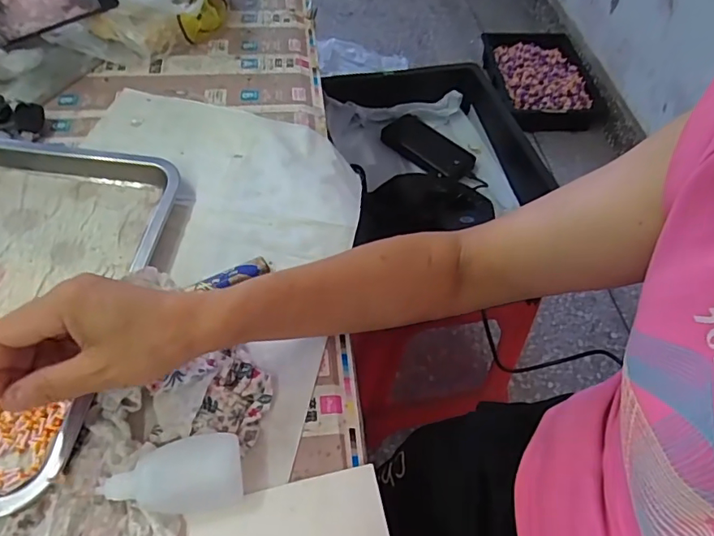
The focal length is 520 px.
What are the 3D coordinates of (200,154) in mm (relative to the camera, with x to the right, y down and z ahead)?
(-157, -113, 524)

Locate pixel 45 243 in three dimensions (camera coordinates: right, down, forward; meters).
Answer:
(-0.268, -0.021, 0.454)

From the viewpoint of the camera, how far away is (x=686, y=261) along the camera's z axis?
258 millimetres

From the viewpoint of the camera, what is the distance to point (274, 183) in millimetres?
505

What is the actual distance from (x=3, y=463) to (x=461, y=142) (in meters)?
0.756

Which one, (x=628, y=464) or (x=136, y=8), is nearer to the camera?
(x=628, y=464)

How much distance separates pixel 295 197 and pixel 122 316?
0.228m

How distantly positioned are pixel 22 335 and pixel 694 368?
355 mm

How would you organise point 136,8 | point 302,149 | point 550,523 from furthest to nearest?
1. point 136,8
2. point 302,149
3. point 550,523

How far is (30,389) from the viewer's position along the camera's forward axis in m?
0.300

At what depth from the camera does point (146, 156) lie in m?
0.502

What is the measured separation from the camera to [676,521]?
0.247m

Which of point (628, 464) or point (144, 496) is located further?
point (144, 496)

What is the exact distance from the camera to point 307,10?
69.3cm

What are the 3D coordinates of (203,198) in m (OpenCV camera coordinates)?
(-0.144, -0.065, 0.492)

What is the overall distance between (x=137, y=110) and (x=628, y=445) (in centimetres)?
54.0

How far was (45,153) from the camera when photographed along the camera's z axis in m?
0.492

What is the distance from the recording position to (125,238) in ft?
1.506

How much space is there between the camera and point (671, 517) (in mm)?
249

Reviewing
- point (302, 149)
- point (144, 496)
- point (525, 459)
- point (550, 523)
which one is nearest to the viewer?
point (144, 496)

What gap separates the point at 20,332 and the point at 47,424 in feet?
0.324

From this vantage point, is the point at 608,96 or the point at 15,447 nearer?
the point at 15,447

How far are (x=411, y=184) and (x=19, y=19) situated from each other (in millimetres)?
508
